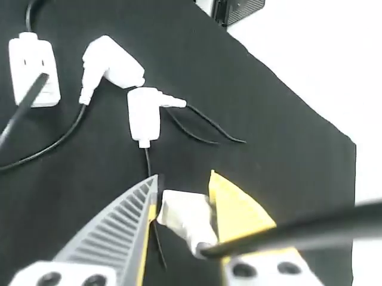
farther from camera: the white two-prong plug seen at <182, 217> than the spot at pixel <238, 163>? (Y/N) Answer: N
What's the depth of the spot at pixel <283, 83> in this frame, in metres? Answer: The depth is 0.453 m.
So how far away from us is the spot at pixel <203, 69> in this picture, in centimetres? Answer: It's about 34.3 cm away.
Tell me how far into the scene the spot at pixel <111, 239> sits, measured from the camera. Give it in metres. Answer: About 0.085 m.
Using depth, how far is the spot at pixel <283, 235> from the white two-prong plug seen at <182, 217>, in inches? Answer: Approximately 2.0 in.
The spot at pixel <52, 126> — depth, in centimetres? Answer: Somewhere near 22.8 cm.
